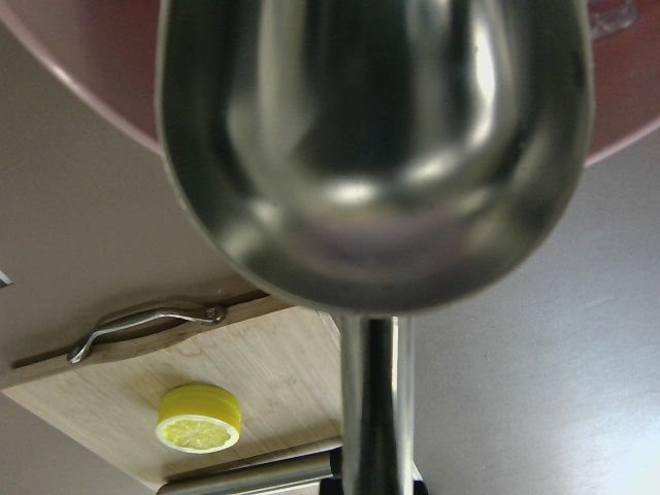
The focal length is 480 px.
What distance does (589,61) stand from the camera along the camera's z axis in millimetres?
107

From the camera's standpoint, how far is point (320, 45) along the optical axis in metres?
0.10

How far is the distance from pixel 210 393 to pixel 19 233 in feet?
0.52

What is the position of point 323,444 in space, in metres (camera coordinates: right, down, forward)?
(-0.007, 0.169, 0.405)

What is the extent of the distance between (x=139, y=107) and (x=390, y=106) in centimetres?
7.2

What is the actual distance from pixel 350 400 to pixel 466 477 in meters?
0.47

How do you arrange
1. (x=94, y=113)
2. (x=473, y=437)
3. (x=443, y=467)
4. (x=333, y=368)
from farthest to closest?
(x=443, y=467) > (x=473, y=437) > (x=333, y=368) > (x=94, y=113)

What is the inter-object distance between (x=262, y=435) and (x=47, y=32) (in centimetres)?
34.4

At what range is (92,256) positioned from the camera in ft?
0.91

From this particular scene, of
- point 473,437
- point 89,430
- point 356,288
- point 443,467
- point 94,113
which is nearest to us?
point 356,288

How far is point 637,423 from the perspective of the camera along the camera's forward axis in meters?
0.44

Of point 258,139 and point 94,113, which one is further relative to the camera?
point 94,113

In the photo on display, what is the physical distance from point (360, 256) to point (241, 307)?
21.2 cm

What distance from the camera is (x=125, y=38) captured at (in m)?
0.14

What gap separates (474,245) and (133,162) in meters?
0.19

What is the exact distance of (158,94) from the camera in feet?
0.34

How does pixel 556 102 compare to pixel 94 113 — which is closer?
pixel 556 102

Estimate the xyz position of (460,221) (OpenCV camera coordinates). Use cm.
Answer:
(2.8, -0.5, 10.5)

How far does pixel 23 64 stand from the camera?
0.670 ft

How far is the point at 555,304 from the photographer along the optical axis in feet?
1.06

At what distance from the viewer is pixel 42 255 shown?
0.28 meters

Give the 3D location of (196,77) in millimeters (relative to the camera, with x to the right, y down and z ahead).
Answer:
(-30, -37, 105)

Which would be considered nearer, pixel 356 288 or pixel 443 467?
pixel 356 288
